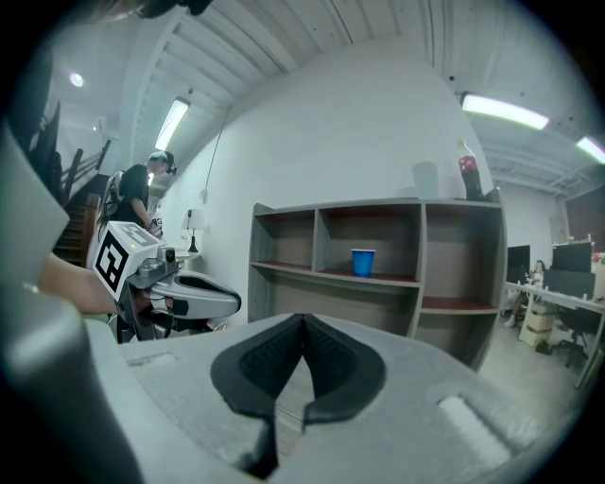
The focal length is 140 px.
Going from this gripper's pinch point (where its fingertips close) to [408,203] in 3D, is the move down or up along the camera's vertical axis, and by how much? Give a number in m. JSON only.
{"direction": "up", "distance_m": 0.154}

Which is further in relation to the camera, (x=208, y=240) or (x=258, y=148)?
(x=208, y=240)

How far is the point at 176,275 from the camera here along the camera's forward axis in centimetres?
15.5

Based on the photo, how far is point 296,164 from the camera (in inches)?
27.05

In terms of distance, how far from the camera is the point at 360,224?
50.6cm

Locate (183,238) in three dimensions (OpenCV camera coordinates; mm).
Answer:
(-1284, -32, 1265)

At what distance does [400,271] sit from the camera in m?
0.424

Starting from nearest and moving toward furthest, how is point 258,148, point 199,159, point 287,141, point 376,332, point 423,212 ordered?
point 376,332 < point 423,212 < point 287,141 < point 258,148 < point 199,159

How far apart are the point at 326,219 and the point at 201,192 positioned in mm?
1375

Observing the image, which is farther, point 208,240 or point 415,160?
point 208,240

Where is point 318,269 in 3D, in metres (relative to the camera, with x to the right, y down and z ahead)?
(0.048, 0.094, 0.465)

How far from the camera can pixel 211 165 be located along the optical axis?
4.136 feet

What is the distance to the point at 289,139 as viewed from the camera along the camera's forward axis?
0.731 m

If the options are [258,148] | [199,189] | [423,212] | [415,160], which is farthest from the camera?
[199,189]

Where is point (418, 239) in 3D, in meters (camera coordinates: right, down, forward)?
(0.323, -0.006, 0.339)

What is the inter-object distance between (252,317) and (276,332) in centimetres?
64.6

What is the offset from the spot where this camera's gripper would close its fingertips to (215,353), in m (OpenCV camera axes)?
(-0.029, -0.007, -0.063)

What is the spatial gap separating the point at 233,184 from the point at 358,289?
1062mm

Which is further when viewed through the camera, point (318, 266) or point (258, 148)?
point (258, 148)

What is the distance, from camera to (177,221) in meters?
1.737

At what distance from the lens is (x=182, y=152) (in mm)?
2023

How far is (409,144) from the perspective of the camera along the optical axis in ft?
1.377

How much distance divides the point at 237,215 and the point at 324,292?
2.432ft

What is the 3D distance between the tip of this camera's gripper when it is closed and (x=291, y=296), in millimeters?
561

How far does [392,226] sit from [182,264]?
1.164m

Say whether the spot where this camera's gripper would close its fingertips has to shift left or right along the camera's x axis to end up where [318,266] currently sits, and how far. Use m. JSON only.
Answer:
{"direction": "right", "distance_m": 0.055}

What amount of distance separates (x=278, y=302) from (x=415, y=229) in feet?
2.128
